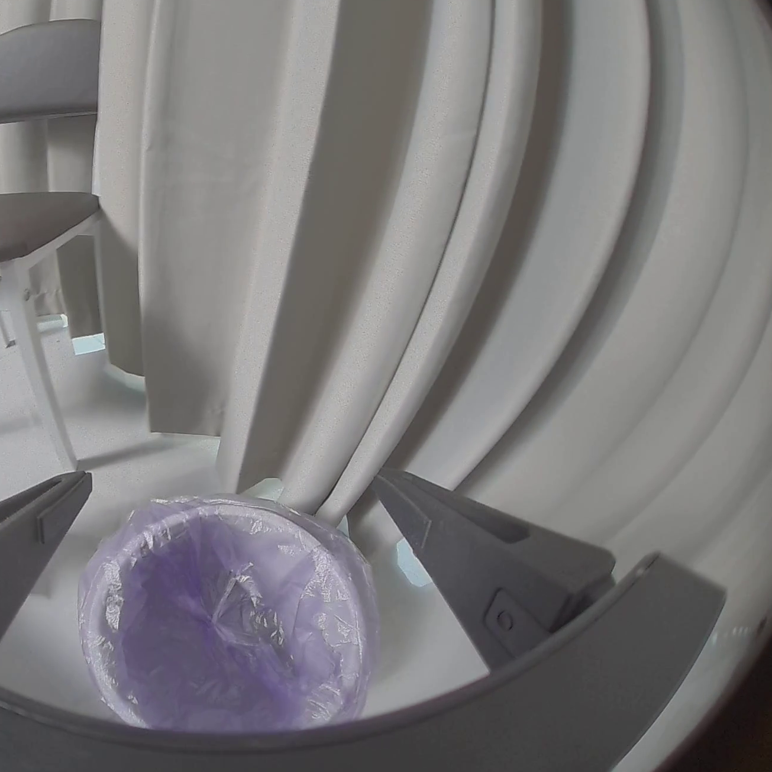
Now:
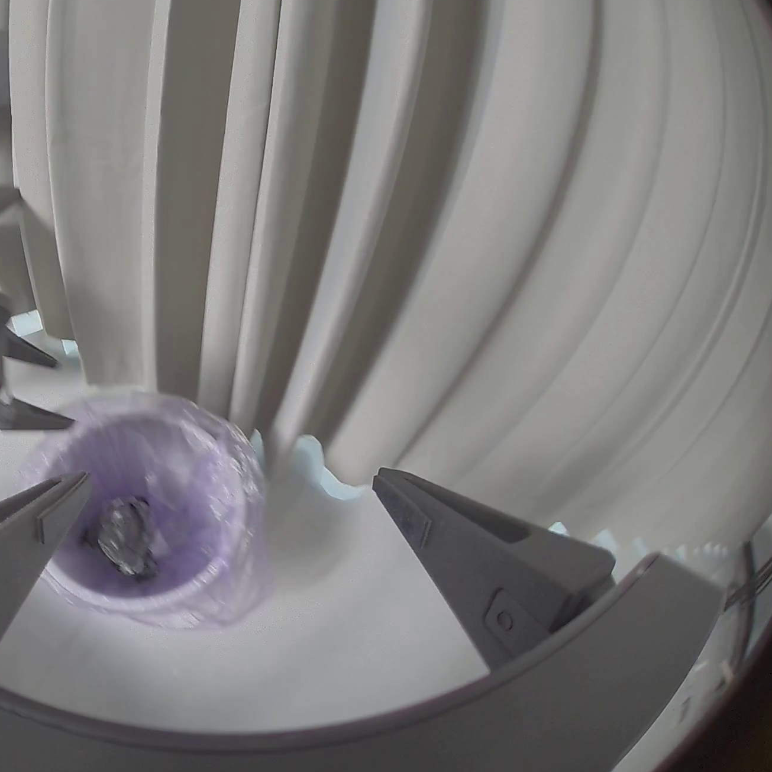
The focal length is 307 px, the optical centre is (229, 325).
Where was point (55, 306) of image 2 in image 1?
[125, 335]
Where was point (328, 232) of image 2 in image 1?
[502, 306]
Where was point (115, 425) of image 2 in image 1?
[198, 519]
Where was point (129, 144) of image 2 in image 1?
[247, 160]
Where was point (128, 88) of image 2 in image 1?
[252, 91]
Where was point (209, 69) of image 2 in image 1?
[374, 76]
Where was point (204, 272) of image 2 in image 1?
[327, 330]
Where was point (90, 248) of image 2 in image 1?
[182, 280]
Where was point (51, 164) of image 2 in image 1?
[147, 173]
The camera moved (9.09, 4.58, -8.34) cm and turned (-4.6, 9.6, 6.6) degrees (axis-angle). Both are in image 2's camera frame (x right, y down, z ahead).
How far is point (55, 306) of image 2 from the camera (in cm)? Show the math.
Same point in image 1: (125, 335)
Lens distortion: too large to triangulate
Estimated depth ≈ 71.9 cm
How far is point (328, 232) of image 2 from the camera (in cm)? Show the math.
Same point in image 1: (502, 306)
Lens distortion: too large to triangulate
Estimated depth ≈ 34.4 cm
